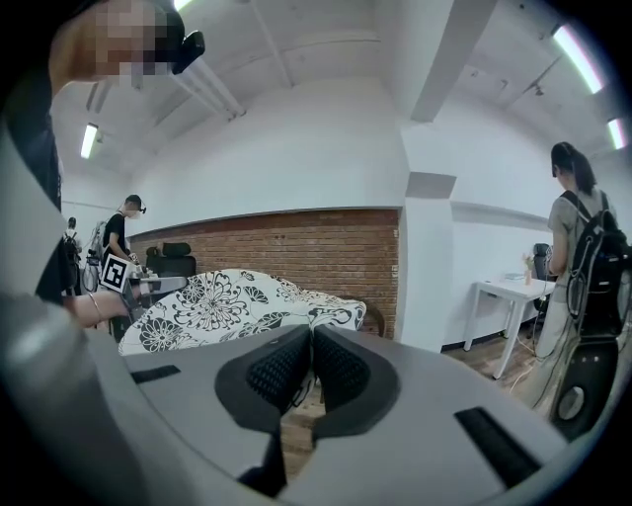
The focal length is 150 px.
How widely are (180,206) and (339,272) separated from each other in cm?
203.9

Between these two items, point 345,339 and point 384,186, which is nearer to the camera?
point 345,339

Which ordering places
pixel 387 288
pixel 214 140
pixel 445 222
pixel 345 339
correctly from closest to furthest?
1. pixel 345 339
2. pixel 445 222
3. pixel 387 288
4. pixel 214 140

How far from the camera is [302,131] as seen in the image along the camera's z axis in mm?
1183

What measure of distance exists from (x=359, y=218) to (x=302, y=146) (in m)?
0.83

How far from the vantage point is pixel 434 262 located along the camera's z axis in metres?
0.97

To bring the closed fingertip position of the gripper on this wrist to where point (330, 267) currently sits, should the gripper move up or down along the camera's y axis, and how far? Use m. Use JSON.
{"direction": "down", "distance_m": 0.077}

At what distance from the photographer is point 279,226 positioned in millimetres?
1381

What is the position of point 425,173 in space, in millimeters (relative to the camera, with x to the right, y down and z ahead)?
(782, -558, 844)

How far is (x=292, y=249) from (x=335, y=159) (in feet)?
2.85

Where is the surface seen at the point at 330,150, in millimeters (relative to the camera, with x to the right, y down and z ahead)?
(139, -871, 1136)

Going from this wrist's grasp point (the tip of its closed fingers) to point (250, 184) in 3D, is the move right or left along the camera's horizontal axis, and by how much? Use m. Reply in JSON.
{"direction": "left", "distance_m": 0.589}

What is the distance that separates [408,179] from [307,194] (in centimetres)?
77.9

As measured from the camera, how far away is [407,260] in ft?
3.40

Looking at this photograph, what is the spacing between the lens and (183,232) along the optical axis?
1.62 metres

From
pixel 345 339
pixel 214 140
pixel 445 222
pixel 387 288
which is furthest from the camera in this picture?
pixel 214 140

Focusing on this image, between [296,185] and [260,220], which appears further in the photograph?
[260,220]

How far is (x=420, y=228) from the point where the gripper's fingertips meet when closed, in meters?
1.22

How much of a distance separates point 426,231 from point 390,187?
0.44 m

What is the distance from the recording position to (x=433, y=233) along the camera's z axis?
3.180 feet

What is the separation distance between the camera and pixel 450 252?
0.94 meters

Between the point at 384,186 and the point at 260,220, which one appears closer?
the point at 384,186

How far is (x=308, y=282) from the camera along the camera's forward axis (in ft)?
4.41

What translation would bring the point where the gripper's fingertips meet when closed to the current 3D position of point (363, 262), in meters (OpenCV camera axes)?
(0.438, 0.032, 1.153)

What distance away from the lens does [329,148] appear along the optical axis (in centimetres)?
113.7

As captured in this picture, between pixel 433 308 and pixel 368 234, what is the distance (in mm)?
815

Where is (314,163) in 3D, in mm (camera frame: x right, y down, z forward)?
(4, -755, 1163)
